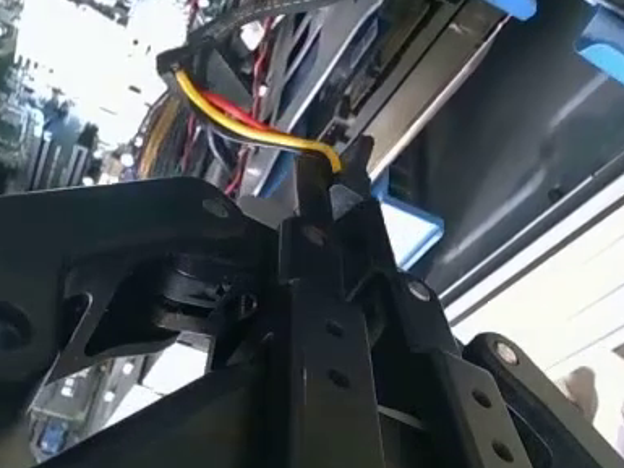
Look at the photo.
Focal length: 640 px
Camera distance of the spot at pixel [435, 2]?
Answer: approx. 14.2 cm
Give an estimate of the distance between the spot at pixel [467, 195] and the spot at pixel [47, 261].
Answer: approx. 15.9 cm
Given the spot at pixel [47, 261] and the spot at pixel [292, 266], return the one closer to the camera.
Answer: the spot at pixel [47, 261]
